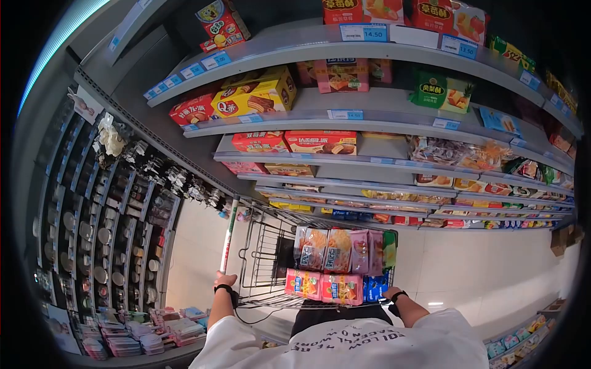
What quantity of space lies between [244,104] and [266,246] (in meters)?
0.659

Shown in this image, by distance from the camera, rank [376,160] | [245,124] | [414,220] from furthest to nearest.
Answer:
1. [414,220]
2. [376,160]
3. [245,124]

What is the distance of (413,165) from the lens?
586 millimetres

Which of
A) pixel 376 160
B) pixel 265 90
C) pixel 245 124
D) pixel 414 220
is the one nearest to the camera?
pixel 265 90

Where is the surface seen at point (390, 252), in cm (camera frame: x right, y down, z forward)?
(41.0, 31.4, 75.3)

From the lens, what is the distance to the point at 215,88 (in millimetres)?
534

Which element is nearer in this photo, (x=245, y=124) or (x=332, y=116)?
(x=332, y=116)

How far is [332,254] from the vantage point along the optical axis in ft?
2.873

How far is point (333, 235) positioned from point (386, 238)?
27.3 centimetres

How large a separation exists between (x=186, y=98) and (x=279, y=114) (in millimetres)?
397

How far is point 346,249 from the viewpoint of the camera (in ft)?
2.825

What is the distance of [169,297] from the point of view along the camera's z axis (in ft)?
5.994

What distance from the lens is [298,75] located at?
545mm

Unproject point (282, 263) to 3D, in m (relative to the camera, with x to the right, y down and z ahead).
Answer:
(-0.096, 0.429, 0.963)

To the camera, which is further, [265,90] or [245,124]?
[245,124]

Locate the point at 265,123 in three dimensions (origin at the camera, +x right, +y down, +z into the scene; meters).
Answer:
(-0.105, -0.184, 0.555)

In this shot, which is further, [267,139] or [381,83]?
[267,139]

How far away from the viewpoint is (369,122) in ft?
1.494

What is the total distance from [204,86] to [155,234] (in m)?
2.335

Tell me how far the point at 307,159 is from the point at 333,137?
165 millimetres

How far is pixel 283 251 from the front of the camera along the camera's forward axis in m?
0.979

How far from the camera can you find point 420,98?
40.3 cm

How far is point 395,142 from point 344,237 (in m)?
0.516
